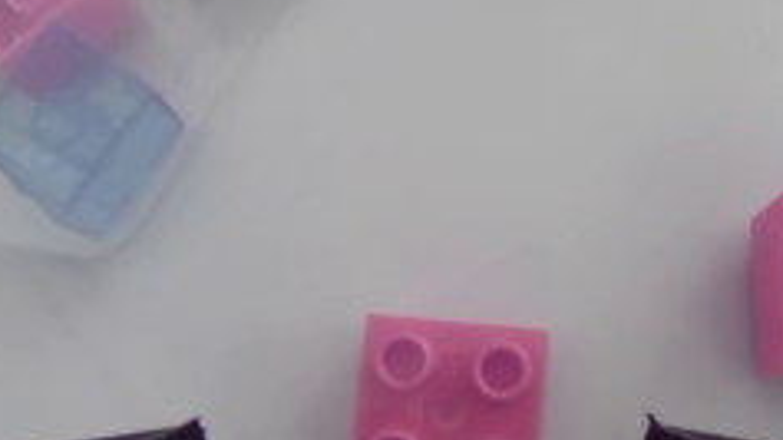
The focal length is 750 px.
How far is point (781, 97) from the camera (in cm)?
14.6
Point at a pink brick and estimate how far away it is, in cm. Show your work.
Location: (447, 375)
Opposite edges: (358, 405), (539, 422)
Span in the image = √((539 - 358)² + (422 - 405)²) = 182 px
Actual span ≈ 3.0 cm
Depth = focal length × actual span / span in the image = 750 × 3.0 / 182 = 12.4 cm
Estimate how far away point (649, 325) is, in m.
0.139
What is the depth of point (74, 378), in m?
0.149
